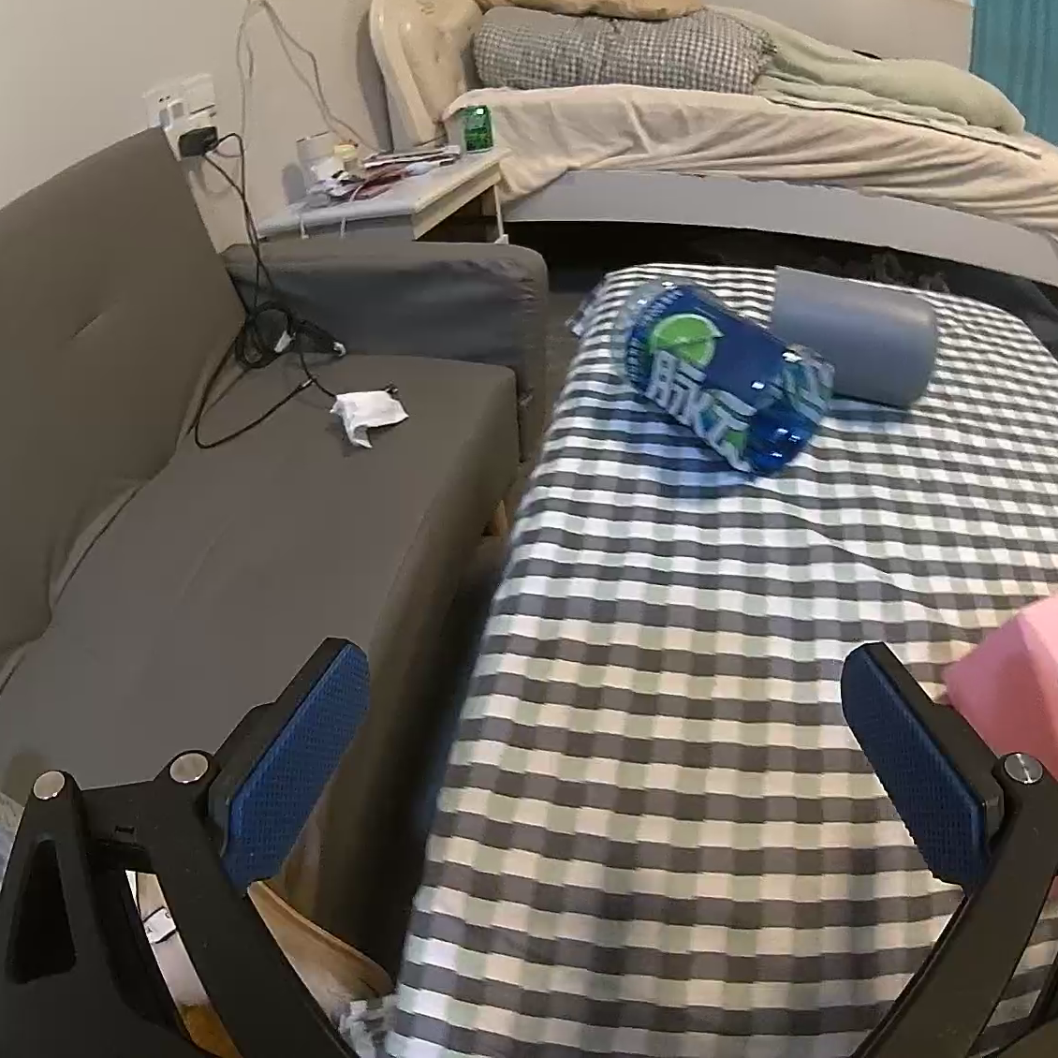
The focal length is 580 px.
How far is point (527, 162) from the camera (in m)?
1.28
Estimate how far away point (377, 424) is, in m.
0.64
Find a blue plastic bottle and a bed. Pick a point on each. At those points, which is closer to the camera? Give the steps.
Blue plastic bottle: pixel (723, 374), depth ≈ 25.4 cm
Bed: pixel (765, 132), depth ≈ 114.9 cm
Compare the depths: 25.4 < 114.9
Answer: blue plastic bottle
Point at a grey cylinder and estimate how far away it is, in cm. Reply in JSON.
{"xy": [853, 347], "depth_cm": 29.8}
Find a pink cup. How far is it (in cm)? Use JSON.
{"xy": [1036, 684], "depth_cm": 13.3}
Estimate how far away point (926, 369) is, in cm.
29.1
